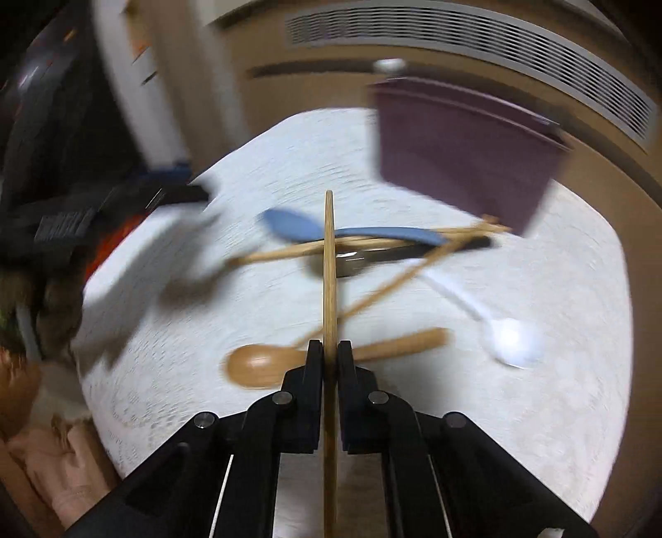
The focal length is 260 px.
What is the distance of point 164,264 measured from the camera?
222 millimetres

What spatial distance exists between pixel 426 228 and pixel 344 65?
0.328 meters

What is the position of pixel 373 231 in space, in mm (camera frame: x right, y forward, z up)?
(35, 200, 39)

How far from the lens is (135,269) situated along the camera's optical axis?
0.225 m

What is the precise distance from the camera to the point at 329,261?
155 millimetres

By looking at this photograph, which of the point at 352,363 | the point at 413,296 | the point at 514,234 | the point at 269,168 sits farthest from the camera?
the point at 269,168

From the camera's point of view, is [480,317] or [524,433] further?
[480,317]

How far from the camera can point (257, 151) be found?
0.334m

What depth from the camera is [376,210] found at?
0.228m

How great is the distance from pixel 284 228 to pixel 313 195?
64mm

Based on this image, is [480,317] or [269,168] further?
[269,168]

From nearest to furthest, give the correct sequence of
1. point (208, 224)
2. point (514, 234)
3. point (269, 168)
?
1. point (514, 234)
2. point (208, 224)
3. point (269, 168)

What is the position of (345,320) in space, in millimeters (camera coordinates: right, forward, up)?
(10, 169, -27)

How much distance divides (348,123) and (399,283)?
302 millimetres

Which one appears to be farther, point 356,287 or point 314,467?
point 356,287

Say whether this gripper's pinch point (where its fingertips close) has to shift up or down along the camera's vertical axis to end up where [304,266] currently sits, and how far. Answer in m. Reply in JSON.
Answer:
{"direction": "up", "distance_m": 0.047}

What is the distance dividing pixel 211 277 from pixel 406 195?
0.657 ft

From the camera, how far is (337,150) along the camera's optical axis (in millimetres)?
304

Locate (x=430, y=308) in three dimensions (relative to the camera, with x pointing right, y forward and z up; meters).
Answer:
(0.070, 0.167, -0.020)

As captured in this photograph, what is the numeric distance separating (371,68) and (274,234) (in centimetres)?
31.7

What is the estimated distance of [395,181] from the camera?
0.243 metres

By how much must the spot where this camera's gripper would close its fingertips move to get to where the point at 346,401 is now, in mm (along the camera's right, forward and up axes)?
(5, -51, -4)

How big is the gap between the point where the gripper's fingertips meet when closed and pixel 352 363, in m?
0.032

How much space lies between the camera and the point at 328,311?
133 millimetres

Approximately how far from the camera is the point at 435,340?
0.150 m

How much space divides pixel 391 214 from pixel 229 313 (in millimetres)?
163

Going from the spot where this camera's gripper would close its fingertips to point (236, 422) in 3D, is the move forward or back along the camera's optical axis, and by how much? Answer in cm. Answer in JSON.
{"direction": "back", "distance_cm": 6.1}
